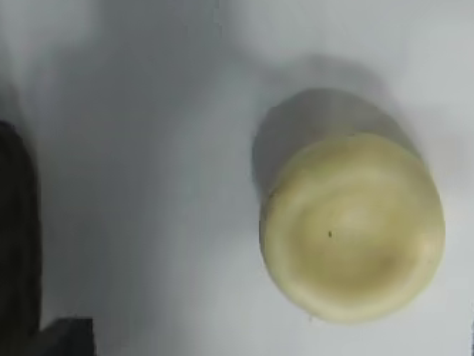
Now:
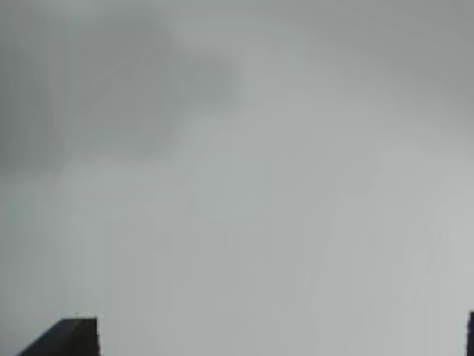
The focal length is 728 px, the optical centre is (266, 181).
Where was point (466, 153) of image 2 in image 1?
out of view
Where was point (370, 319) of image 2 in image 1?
out of view
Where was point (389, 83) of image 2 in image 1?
out of view
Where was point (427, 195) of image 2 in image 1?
out of view
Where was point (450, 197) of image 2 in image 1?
out of view
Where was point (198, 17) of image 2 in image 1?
out of view
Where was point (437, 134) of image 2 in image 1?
out of view
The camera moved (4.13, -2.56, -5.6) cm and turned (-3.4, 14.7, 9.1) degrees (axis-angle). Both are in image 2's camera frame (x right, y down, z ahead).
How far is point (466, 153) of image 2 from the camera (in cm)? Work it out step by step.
In image 1: out of view, so can't triangulate
Depth ≈ 32.0 cm
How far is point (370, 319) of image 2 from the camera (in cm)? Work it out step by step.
In image 1: out of view, so can't triangulate
Depth ≈ 33.7 cm
